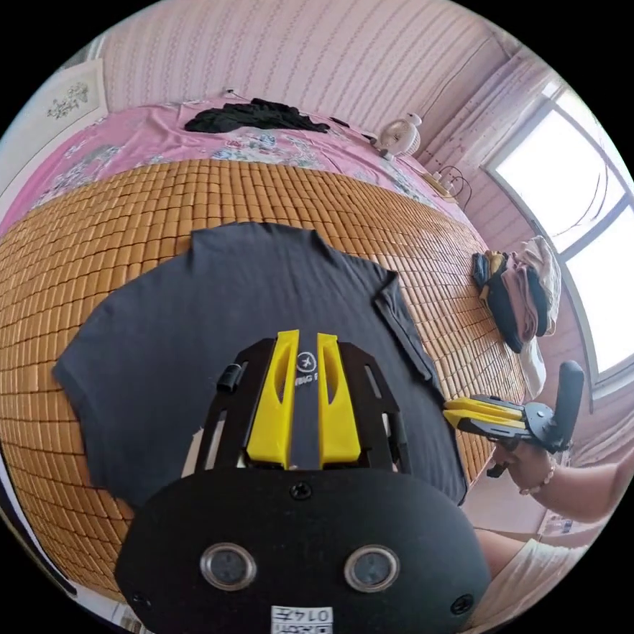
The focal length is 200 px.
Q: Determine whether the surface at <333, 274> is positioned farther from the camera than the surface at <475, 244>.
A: no
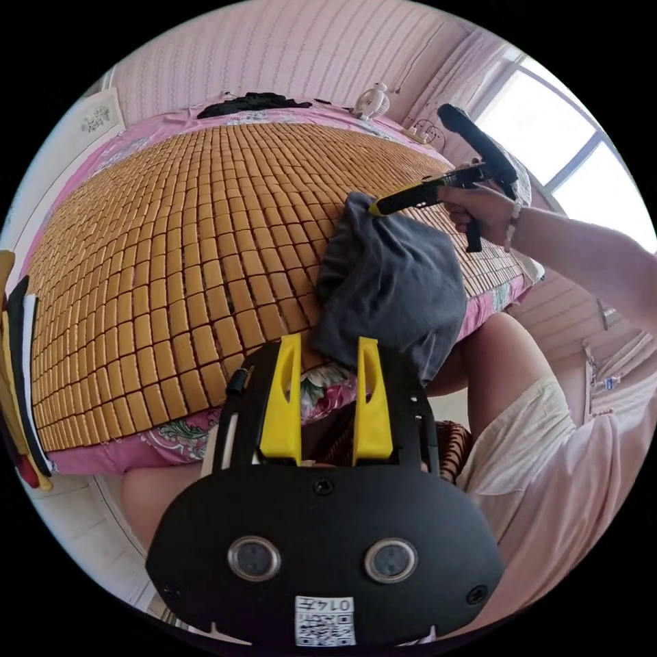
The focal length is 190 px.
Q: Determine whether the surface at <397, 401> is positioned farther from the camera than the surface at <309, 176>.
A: no
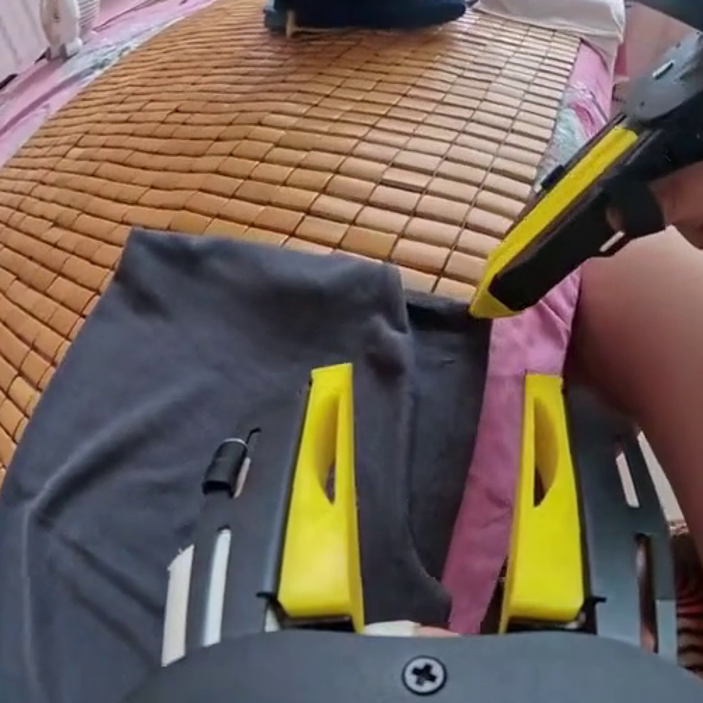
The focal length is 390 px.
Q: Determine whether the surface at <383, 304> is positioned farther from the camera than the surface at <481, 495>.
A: yes
